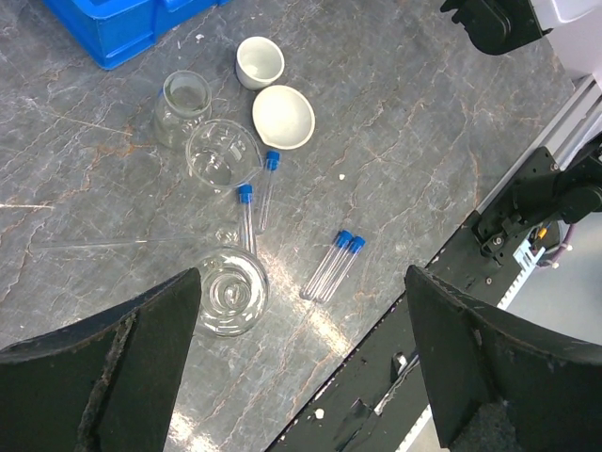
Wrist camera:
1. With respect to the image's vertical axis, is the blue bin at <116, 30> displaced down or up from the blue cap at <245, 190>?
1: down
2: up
2
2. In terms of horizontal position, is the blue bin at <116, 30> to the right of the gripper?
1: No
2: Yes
1
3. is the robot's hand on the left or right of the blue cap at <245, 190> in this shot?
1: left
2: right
2
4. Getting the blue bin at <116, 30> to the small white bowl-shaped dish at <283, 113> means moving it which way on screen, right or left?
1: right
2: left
1
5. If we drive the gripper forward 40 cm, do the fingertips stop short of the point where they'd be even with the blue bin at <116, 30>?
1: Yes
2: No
2
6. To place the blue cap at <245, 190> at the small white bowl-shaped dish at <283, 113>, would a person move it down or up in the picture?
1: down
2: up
2
